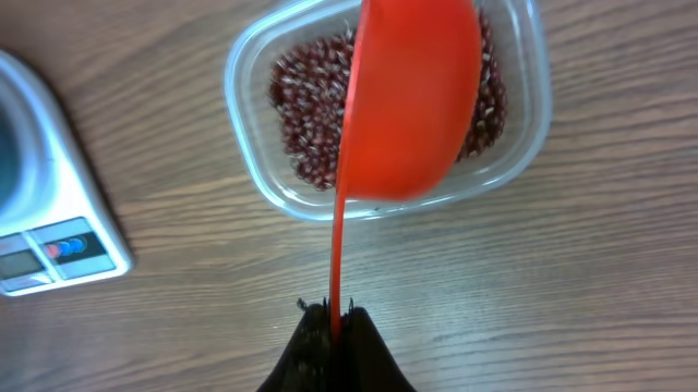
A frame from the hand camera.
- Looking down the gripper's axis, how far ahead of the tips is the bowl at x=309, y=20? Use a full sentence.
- In the pointing direction, the distance still to close between the jaws and the bowl at x=309, y=20 is 12.6 cm.
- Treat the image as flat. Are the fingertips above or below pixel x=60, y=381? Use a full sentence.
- In the image, the fingertips are above pixel x=60, y=381.
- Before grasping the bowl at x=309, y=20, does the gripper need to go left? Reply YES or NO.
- YES
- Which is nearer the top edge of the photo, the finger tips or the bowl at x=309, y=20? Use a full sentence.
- The bowl at x=309, y=20 is nearer the top of the photo than the finger tips.
